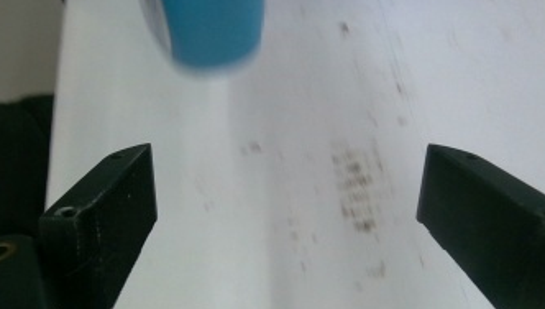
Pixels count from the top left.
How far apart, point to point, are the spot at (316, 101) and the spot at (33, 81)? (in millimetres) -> 1046 millimetres.
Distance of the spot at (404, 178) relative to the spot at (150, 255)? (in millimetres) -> 204 millimetres.
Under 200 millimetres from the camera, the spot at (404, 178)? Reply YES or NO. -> NO.
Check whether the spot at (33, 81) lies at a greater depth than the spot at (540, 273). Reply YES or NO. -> YES.
